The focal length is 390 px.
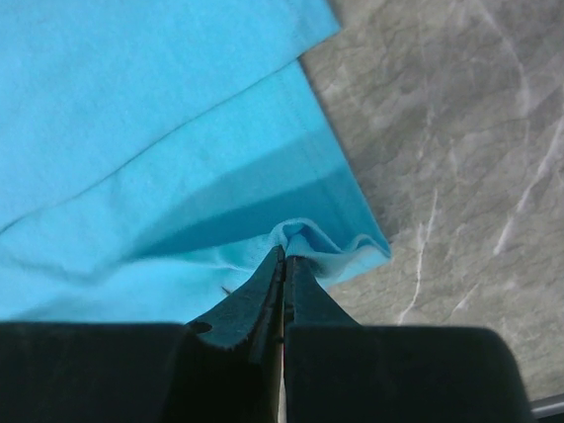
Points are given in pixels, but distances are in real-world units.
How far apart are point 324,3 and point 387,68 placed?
4.2 centimetres

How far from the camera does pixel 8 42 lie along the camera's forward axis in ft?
0.639

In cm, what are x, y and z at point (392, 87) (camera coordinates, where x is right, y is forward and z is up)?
(5.4, 18.7, 6.1)

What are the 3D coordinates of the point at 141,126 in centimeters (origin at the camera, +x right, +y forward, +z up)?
(-7.4, 20.8, 4.5)

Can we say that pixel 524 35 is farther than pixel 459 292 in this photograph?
No

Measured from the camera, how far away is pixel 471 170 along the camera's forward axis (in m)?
0.201

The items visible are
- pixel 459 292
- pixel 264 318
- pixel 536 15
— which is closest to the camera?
pixel 264 318

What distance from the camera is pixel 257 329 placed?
75 mm

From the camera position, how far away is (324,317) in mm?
81

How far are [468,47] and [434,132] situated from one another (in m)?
0.042

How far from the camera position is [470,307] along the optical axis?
0.242 metres

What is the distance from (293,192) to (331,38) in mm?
81

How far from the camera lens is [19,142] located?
0.717 feet

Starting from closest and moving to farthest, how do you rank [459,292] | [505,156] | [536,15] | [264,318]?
1. [264,318]
2. [536,15]
3. [505,156]
4. [459,292]

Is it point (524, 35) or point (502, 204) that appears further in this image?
point (502, 204)

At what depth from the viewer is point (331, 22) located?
174 millimetres

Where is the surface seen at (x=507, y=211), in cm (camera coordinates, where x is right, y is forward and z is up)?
(12.6, 21.0, 0.0)

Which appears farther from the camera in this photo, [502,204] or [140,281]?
[140,281]

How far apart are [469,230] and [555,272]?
6.3 cm

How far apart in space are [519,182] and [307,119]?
11.9cm

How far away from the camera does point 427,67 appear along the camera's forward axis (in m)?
0.181

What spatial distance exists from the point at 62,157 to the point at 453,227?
224mm

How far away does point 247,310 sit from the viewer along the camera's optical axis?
0.086 meters
